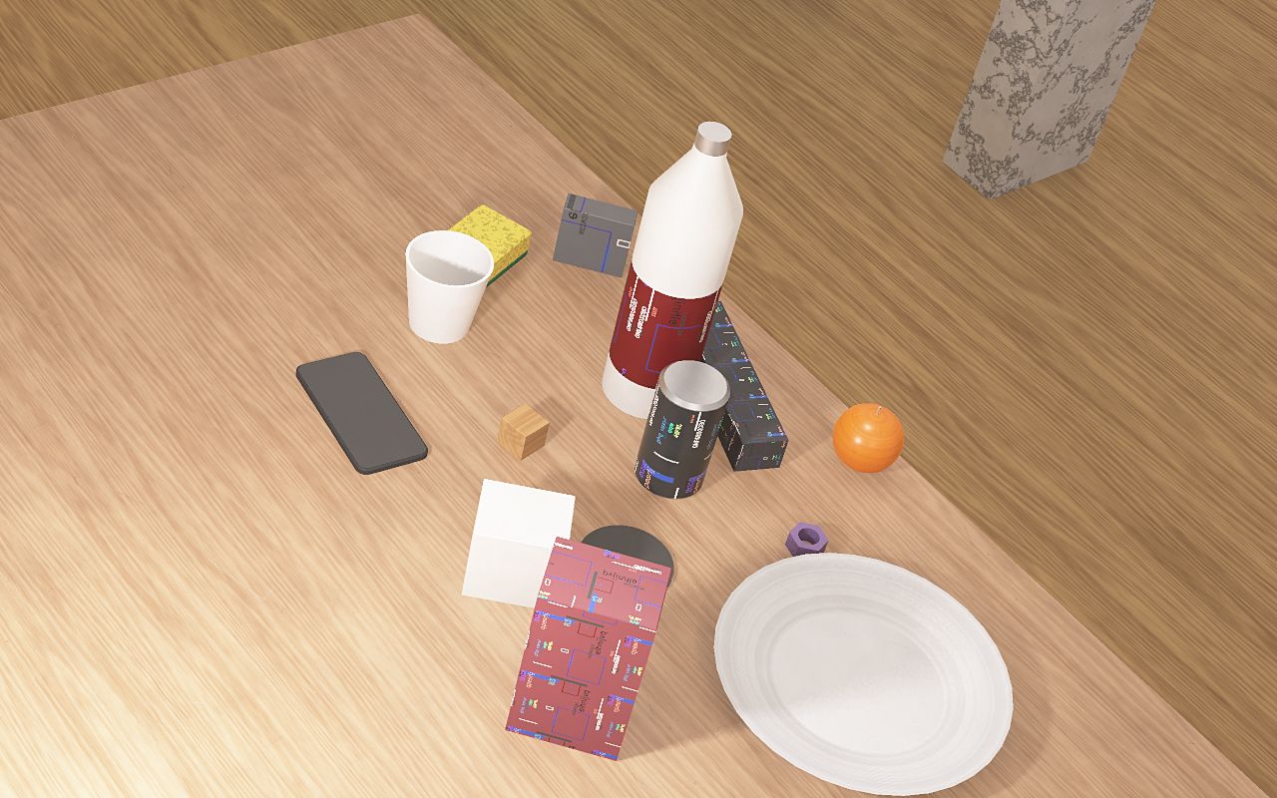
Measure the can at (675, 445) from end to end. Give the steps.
Actual size ≈ 13.2 cm
Endpoints: (660, 495), (701, 362)
Apparent size = √((701 - 660)² + (495 - 362)²) = 139 px
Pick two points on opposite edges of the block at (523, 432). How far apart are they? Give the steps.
Actual size ≈ 4.6 cm
Endpoints: (503, 416), (541, 446)
Apparent size = √((541 - 503)² + (446 - 416)²) = 48 px
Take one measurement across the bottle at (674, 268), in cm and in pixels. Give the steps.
Actual size ≈ 8.6 cm
Endpoints: (631, 258), (722, 281)
Apparent size = √((722 - 631)² + (281 - 258)²) = 94 px
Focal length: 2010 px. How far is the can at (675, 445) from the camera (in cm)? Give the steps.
Depth = focal length · actual size / apparent size = 2010 · 13.2 / 139 = 190.9 cm
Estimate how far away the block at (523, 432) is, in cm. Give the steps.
Depth = focal length · actual size / apparent size = 2010 · 4.6 / 48 = 192.6 cm
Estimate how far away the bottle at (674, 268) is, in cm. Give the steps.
Depth = focal length · actual size / apparent size = 2010 · 8.6 / 94 = 183.9 cm
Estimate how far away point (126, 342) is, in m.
1.88
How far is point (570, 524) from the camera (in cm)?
170.7
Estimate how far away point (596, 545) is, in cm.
179.9
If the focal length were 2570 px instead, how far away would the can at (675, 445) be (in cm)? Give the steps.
Depth = focal length · actual size / apparent size = 2570 · 13.2 / 139 = 244.1 cm
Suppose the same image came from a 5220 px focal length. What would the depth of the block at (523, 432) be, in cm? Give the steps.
Depth = focal length · actual size / apparent size = 5220 · 4.6 / 48 = 500.2 cm
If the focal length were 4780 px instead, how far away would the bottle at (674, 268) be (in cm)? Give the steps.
Depth = focal length · actual size / apparent size = 4780 · 8.6 / 94 = 437.3 cm
